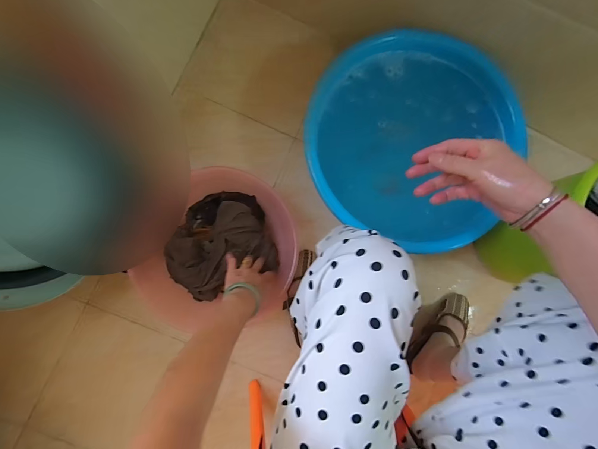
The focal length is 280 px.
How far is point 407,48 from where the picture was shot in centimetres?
65.5

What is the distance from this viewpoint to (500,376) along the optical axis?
390mm

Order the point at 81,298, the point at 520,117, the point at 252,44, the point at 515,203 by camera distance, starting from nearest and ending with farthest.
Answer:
the point at 515,203
the point at 520,117
the point at 81,298
the point at 252,44

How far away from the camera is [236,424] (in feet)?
2.52

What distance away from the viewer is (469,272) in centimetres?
76.7

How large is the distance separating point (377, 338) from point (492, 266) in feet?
2.04

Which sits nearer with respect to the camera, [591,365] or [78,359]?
[591,365]

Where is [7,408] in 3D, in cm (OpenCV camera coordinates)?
(-66.1, 41.8, 64.0)

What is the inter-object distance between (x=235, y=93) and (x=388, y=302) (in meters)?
0.72

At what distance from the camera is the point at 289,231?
627mm

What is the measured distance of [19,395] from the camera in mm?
644

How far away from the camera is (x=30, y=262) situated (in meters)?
0.56

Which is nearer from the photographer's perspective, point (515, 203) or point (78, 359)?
point (515, 203)

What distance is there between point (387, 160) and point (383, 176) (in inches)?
1.45

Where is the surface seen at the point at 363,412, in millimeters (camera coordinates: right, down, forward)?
(68, 199, 298)

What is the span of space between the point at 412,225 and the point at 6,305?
0.82m

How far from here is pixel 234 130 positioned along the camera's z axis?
2.546ft

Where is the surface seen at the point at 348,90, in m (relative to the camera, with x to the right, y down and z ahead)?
(0.112, -0.303, 0.635)

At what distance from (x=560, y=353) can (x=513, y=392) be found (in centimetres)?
7.6

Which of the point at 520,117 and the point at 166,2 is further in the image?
the point at 166,2

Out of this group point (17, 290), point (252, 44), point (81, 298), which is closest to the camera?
point (17, 290)

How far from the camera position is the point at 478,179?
0.30 meters

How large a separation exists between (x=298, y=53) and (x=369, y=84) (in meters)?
0.32
